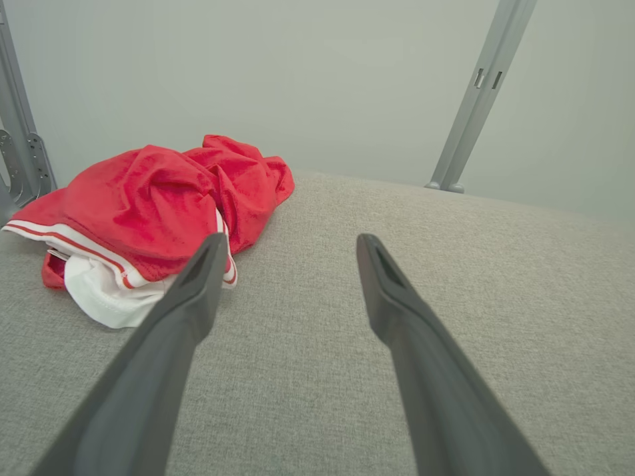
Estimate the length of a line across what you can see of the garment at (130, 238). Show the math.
True size ≈ 25.5 cm
Endpoints: (42, 275), (290, 172)
Size in the image = √((290 - 42)² + (275 - 172)²) = 269 px
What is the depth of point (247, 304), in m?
0.23
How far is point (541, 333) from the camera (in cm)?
23.1
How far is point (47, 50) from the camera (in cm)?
63.4
